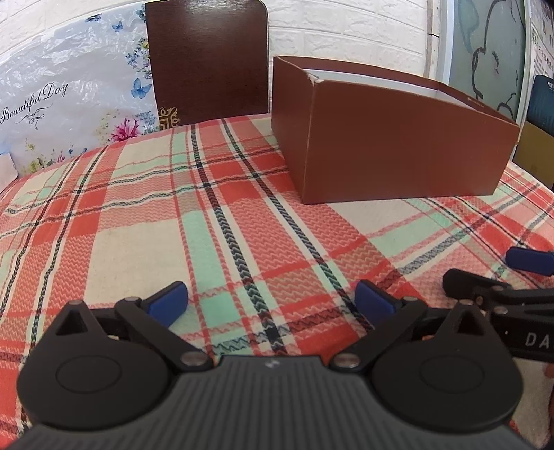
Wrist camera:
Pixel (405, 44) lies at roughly 49.7 centimeters from the camera.
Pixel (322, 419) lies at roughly 4.1 centimeters from the camera.
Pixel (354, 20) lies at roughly 43.0 centimeters from the camera.
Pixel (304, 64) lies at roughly 30.1 centimeters from the camera.
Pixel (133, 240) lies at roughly 18.6 centimeters from the camera.
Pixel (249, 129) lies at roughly 36.5 centimeters from the camera.
